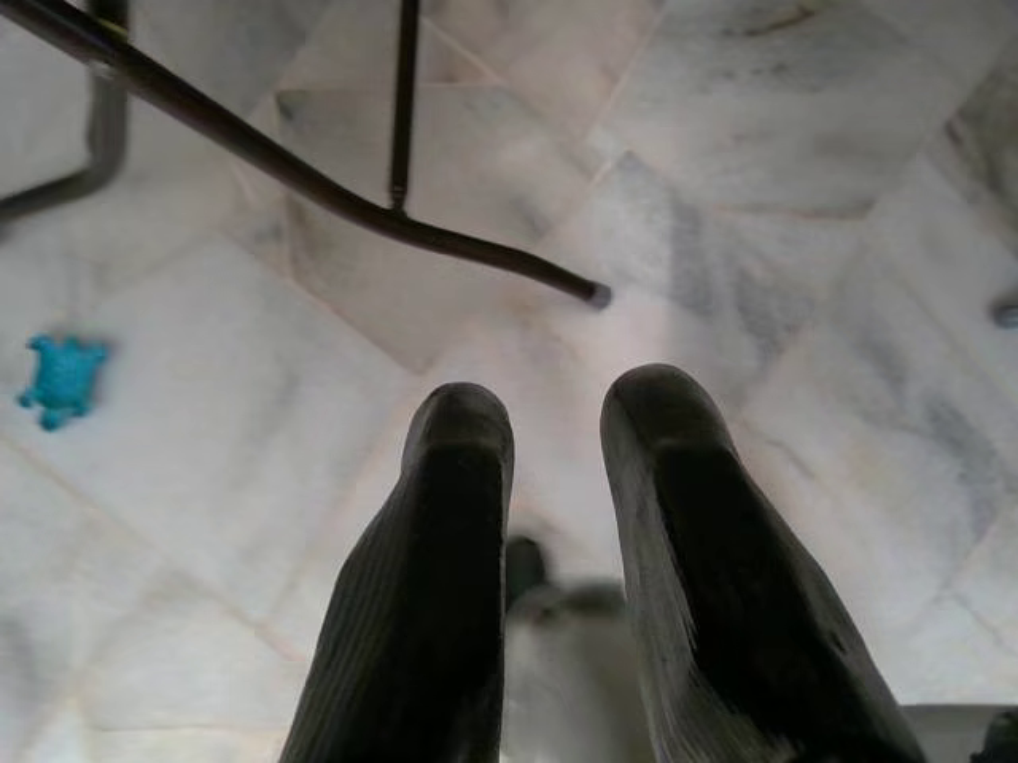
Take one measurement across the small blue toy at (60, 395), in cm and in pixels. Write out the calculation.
Physical span ≈ 9.2 cm
Edge pixels: (54, 430), (71, 335)
Span in the image = √((71 - 54)² + (430 - 335)²) = 97 px
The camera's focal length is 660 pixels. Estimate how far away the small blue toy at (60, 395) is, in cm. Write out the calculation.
Depth = focal length · physical span / span in the image = 660 · 9.2 / 97 = 62.6 cm
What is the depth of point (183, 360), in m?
0.643
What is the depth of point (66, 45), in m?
0.310
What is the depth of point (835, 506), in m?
0.663
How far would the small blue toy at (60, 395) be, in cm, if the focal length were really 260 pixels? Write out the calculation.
Depth = focal length · physical span / span in the image = 260 · 9.2 / 97 = 24.7 cm
